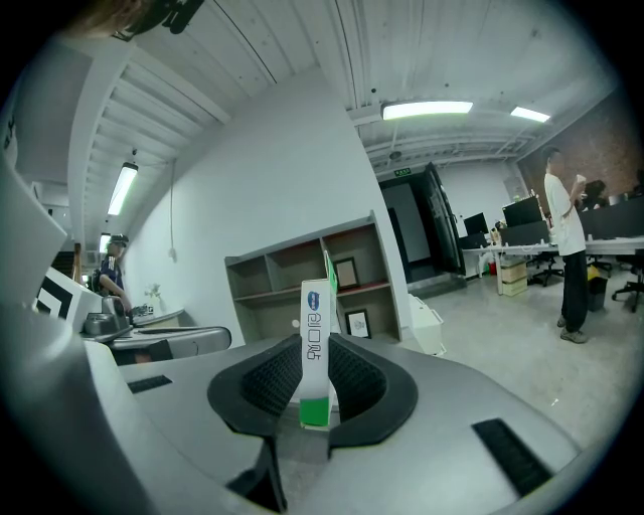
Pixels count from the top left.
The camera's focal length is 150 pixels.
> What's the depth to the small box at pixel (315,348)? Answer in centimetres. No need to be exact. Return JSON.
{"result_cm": 10}
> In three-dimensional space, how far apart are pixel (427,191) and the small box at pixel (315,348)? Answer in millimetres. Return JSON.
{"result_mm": 3748}
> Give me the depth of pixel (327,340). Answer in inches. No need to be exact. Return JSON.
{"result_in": 4}
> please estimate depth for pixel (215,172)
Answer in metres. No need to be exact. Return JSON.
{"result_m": 1.01}
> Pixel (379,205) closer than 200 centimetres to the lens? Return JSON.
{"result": true}
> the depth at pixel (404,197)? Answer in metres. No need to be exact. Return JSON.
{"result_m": 3.27}
